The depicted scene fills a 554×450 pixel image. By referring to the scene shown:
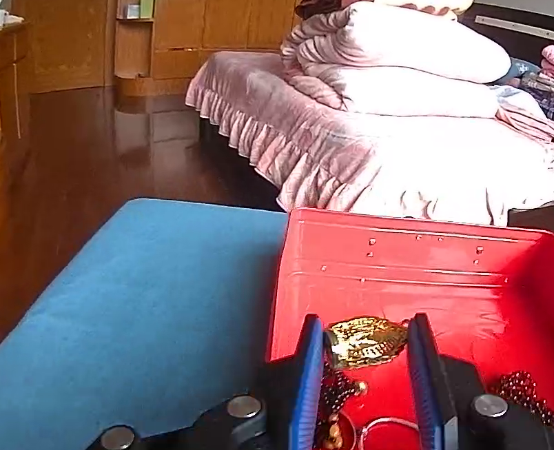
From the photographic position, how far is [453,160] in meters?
1.012

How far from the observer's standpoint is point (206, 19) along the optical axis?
3028 millimetres

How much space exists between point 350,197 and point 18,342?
0.788 metres

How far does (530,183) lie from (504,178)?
0.151m

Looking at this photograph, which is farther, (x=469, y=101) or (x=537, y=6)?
(x=537, y=6)

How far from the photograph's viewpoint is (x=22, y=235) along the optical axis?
4.504ft

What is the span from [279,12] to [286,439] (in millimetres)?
3599

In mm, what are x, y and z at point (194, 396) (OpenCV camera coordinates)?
(-57, 109, 255)

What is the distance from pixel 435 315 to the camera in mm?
333

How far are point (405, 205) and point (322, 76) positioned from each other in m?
0.489

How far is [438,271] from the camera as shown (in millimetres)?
364

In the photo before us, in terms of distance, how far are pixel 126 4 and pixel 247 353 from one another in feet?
11.393

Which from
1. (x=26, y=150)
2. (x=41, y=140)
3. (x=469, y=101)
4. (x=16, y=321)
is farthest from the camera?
(x=41, y=140)

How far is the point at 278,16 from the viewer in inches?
126.20

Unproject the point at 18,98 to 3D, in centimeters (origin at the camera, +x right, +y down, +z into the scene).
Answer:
(-141.2, -63.7, 188.1)

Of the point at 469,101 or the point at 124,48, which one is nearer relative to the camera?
the point at 469,101

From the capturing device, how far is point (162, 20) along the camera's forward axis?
9.570ft

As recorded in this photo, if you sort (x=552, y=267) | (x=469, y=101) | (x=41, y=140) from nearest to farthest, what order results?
1. (x=552, y=267)
2. (x=469, y=101)
3. (x=41, y=140)

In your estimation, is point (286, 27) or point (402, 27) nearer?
point (402, 27)

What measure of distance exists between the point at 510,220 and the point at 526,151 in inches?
8.95

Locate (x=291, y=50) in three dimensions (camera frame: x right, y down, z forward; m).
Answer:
(0.033, -0.595, 1.369)

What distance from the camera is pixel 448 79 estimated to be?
119.0cm

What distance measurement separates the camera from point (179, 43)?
120.25 inches
